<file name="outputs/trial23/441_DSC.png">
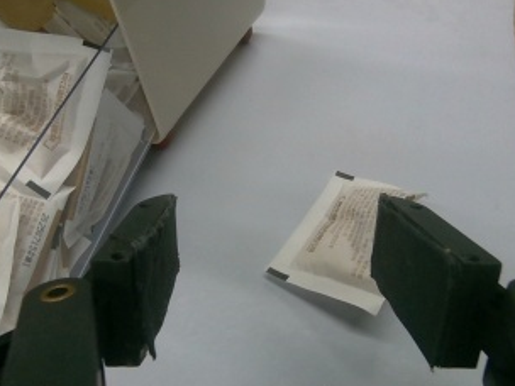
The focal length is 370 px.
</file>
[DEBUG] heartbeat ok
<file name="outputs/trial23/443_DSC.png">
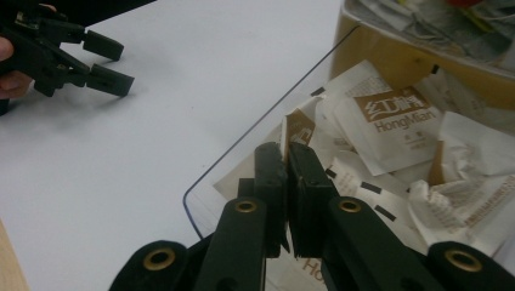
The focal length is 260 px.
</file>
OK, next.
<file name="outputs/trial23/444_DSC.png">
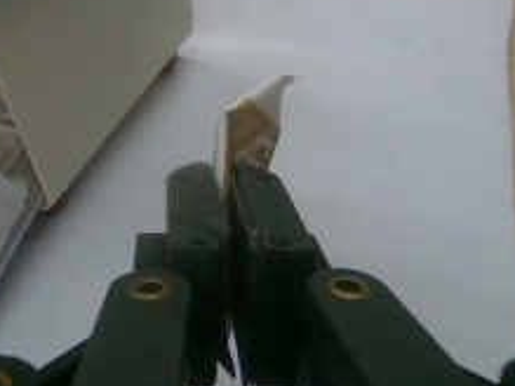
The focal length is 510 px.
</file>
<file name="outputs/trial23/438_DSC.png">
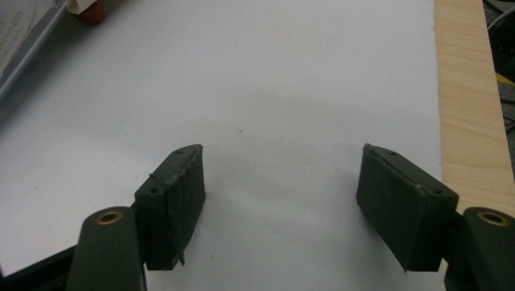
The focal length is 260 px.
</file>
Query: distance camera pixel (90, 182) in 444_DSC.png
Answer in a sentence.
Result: Pixel (90, 182) in 444_DSC.png lies at roughly 24.5 centimeters from the camera.
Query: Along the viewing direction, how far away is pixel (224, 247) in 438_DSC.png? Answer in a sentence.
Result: The range from the camera to pixel (224, 247) in 438_DSC.png is 8.4 centimeters.
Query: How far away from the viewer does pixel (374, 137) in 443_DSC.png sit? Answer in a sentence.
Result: Pixel (374, 137) in 443_DSC.png sits 14.3 centimeters from the camera.
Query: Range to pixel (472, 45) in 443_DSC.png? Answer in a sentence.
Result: In camera coordinates, pixel (472, 45) in 443_DSC.png has a depth of 10.3 centimeters.
